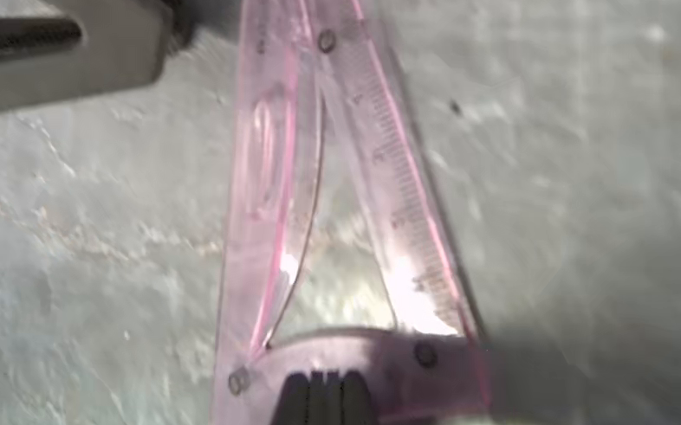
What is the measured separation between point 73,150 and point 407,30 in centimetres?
12.1

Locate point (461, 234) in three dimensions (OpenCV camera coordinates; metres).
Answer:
(0.019, 0.002, 0.096)

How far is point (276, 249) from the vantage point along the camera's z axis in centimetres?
12.2

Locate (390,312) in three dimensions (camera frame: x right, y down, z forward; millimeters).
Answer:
(8, 15, 105)

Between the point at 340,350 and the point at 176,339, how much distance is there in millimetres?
51

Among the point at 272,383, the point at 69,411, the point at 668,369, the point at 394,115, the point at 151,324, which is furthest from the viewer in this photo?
the point at 69,411

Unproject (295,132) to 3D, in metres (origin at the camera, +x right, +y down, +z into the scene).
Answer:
(-0.009, -0.016, 0.116)

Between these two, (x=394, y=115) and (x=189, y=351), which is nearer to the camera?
(x=394, y=115)

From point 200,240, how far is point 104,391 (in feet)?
0.19

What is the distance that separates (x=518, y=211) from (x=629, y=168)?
1.6 cm

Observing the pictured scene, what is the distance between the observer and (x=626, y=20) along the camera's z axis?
0.08m

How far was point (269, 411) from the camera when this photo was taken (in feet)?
0.41

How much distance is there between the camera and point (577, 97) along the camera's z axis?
8.2cm

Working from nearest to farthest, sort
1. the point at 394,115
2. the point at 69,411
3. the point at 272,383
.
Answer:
the point at 394,115
the point at 272,383
the point at 69,411

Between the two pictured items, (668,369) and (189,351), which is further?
(189,351)

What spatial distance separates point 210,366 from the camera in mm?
137

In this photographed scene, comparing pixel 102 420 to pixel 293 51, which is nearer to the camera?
pixel 293 51

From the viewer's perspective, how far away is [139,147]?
151 mm

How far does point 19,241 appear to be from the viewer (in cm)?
20.1

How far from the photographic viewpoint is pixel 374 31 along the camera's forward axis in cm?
10.2

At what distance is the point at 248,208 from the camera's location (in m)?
0.13

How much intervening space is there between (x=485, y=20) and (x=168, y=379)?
0.356 feet

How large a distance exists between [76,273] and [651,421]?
150 mm
